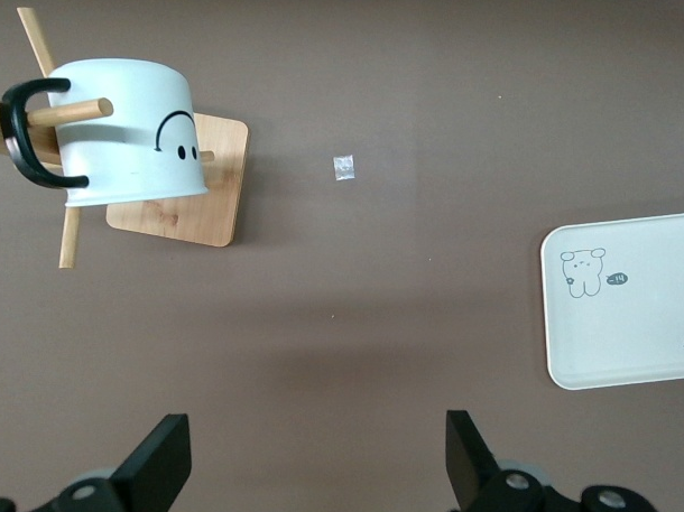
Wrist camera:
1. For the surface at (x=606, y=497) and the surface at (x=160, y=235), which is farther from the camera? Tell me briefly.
The farther one is the surface at (x=160, y=235).
